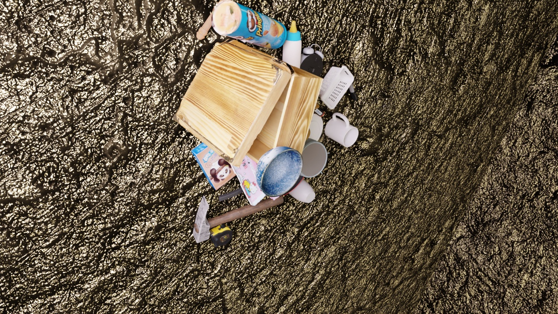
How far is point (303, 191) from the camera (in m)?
1.375
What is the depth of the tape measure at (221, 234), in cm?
127.9
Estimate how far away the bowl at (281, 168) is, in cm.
85.5
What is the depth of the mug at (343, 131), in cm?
137.2
